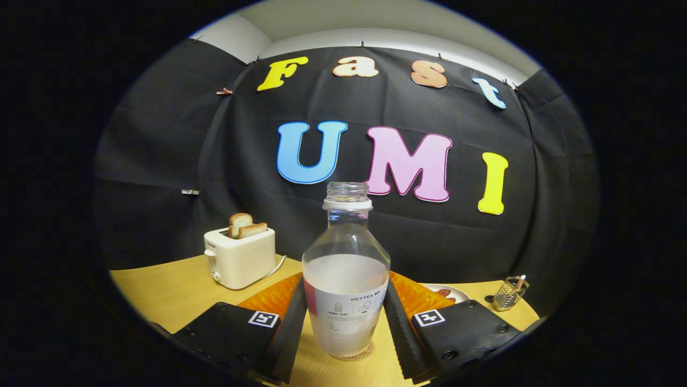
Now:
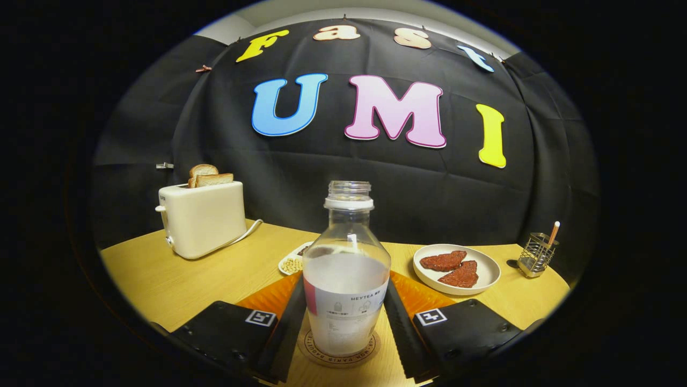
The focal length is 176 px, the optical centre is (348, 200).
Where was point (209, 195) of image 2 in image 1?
[249, 244]
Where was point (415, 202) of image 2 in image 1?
[417, 247]
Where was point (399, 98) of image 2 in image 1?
[411, 153]
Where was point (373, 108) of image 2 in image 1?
[387, 165]
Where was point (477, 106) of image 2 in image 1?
[484, 155]
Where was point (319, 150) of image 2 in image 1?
hidden
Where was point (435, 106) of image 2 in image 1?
[442, 161]
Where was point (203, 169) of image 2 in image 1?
[241, 218]
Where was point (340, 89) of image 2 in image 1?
[358, 141]
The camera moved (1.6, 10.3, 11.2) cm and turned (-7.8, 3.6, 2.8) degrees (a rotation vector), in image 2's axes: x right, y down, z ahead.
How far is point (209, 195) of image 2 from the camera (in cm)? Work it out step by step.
Same point in image 1: (249, 244)
Lens distortion: too large to triangulate
Depth by eye ≈ 28.1 cm
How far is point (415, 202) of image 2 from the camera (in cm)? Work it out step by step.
Same point in image 1: (417, 247)
Lens distortion: too large to triangulate
Depth by eye ≈ 54.6 cm
